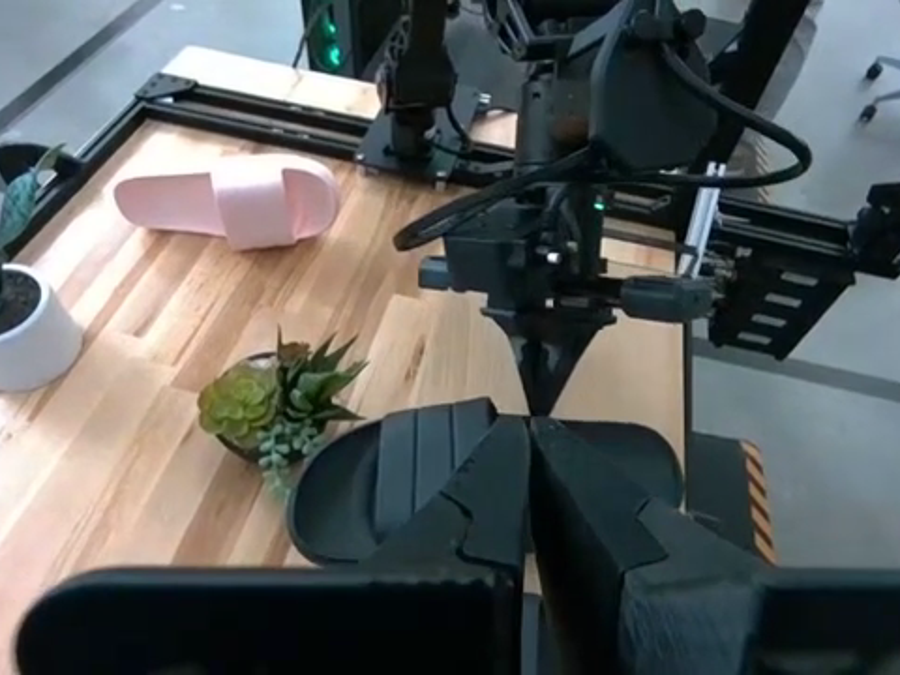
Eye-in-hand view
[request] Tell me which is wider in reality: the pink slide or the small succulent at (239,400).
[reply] The pink slide.
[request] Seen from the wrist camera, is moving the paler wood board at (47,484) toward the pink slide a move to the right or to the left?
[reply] Right.
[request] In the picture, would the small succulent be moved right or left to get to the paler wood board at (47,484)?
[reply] Left.
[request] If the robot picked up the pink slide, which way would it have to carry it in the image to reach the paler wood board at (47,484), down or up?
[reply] Down.
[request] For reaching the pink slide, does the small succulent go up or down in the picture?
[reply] Up.
